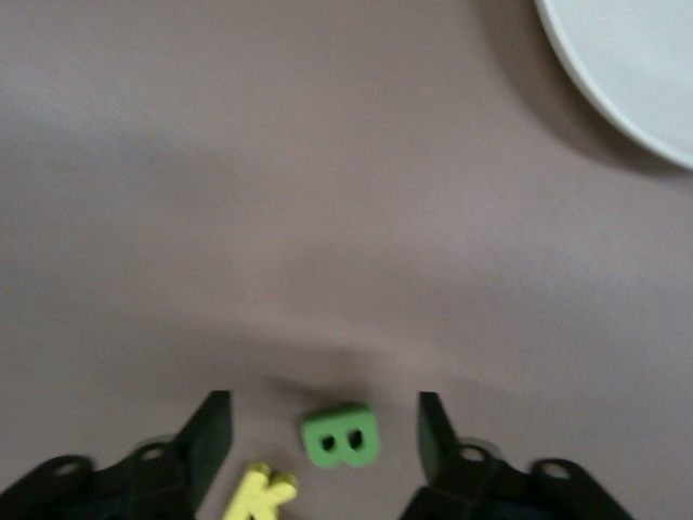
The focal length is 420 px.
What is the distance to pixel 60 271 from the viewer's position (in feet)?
0.544

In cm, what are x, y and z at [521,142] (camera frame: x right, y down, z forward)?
(7.1, -5.1, 17.4)

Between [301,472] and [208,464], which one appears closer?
[208,464]

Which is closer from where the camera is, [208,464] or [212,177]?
[208,464]

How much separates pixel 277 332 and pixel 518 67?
0.147m

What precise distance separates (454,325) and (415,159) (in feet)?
0.238

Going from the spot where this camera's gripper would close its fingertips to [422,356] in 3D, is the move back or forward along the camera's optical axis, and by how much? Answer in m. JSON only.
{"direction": "forward", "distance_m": 0.019}

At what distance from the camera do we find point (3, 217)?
161mm

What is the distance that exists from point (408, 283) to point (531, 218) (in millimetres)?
59

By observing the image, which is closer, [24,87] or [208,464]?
[208,464]

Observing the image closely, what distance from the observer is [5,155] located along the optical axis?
15.8 centimetres

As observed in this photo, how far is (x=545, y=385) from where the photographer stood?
0.190m

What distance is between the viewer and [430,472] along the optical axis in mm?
128

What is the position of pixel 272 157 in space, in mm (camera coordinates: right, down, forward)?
(-31, -43, 167)

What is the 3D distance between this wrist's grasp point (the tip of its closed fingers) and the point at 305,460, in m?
0.034

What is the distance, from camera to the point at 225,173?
0.166 m

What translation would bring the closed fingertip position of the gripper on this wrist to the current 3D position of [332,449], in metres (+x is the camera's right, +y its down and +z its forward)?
(0.003, 0.017, 0.015)

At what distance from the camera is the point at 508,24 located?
0.546 ft

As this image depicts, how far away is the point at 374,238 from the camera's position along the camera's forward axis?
0.175 m

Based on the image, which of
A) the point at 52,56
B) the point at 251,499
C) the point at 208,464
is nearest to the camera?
the point at 208,464

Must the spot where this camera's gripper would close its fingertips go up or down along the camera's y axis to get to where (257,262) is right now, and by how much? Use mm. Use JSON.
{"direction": "up", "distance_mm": 63}

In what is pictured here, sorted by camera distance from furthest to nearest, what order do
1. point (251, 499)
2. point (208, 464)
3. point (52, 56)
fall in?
point (251, 499) > point (52, 56) > point (208, 464)

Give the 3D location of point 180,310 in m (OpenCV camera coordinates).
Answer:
(-0.070, 0.019, 0.172)

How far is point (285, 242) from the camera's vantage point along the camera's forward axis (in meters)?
0.172

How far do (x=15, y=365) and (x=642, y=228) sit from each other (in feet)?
0.891

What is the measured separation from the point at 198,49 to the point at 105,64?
1.39 inches

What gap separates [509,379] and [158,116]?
0.184m
